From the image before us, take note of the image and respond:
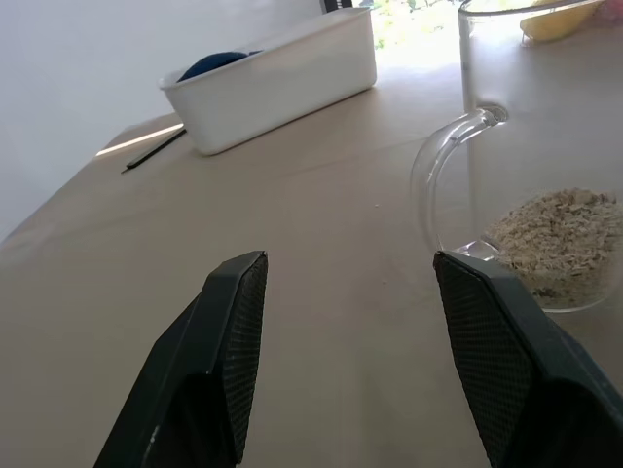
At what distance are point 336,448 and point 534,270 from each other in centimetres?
9.2

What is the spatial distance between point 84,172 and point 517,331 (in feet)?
2.302

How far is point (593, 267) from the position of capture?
129 mm

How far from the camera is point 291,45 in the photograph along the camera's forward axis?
39.9 centimetres

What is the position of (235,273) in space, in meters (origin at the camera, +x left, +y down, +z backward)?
(0.017, 0.008, -0.079)

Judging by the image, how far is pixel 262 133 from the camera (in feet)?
1.444

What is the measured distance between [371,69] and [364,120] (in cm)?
9.9

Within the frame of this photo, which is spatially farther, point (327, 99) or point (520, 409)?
point (327, 99)

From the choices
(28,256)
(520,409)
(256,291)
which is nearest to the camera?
(520,409)

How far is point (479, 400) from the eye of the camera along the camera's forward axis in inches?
2.97

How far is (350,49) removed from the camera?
16.48 inches

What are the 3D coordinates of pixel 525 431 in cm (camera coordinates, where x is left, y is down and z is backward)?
(-3.3, 3.2, -6.1)

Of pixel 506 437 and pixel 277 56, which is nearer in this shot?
pixel 506 437

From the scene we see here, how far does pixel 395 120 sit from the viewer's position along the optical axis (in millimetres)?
357

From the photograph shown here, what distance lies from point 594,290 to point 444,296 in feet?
0.236

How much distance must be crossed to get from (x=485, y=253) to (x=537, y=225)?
0.025 m

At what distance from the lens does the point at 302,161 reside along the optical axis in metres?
0.343

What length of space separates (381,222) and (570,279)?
0.103m

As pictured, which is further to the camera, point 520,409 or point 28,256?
point 28,256

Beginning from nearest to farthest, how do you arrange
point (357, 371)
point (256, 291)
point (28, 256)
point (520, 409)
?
point (520, 409) → point (256, 291) → point (357, 371) → point (28, 256)

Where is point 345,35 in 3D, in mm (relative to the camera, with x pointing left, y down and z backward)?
(-28, -214, -411)

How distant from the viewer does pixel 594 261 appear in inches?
5.06

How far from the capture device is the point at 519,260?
143 mm
